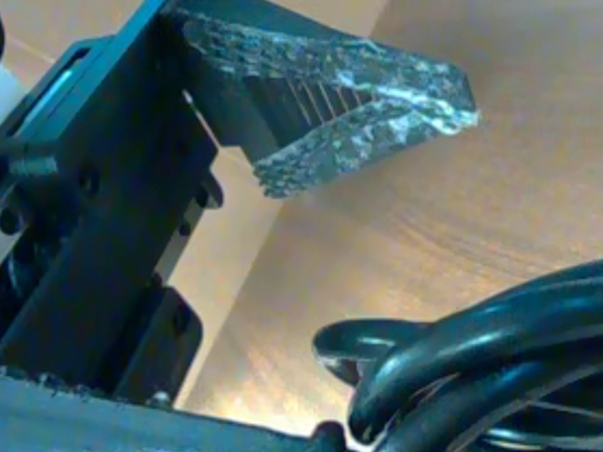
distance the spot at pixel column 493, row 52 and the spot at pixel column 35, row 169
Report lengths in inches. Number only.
26.3
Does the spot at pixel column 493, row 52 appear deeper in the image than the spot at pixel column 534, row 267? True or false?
True
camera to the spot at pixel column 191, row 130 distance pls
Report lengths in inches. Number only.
8.0
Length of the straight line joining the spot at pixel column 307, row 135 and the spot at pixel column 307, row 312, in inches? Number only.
26.1
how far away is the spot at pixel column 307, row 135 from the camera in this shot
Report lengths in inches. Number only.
7.6
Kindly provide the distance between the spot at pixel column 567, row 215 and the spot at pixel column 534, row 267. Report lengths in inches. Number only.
2.0
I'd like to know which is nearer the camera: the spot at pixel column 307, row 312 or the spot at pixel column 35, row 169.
spot at pixel column 35, row 169
